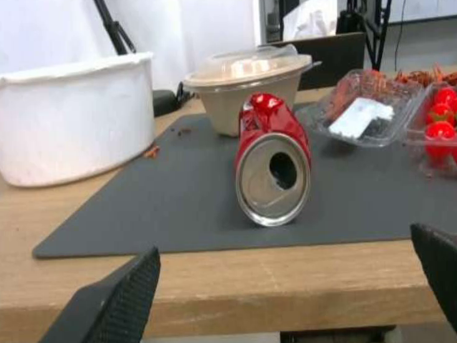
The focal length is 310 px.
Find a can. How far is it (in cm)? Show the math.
Location: (273, 149)
Endpoints: (235, 158), (310, 161)
Span in the image = √((310 − 235)² + (161 − 158)²) = 75 px
Physical span ≈ 5.1 cm
Distance from the camera = focal length × physical span / span in the image = 310 × 5.1 / 75 = 21.1 cm
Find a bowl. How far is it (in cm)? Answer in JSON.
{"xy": [63, 123], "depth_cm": 32.2}
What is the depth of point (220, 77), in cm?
37.3
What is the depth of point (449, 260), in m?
0.097
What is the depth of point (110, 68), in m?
0.329
